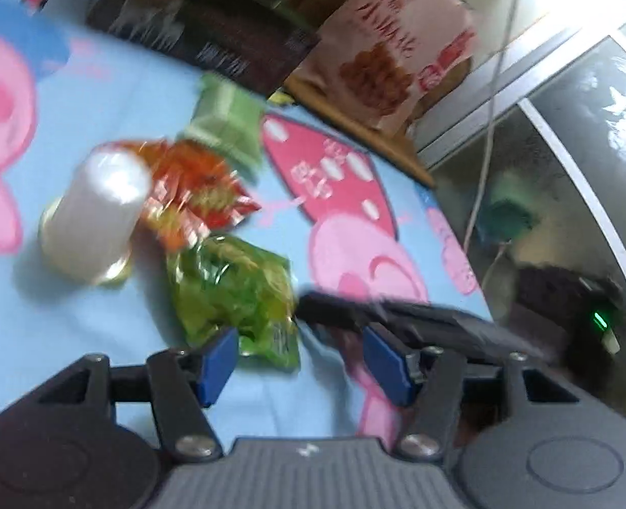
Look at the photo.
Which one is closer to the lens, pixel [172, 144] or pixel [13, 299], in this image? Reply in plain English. It's pixel [13, 299].
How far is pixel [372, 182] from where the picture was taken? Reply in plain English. 42.0 cm or so.
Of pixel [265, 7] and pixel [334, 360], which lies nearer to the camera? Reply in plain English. Pixel [334, 360], I think.
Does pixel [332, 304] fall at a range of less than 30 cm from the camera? Yes
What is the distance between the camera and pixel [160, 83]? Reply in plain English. It's 23.9 cm away.
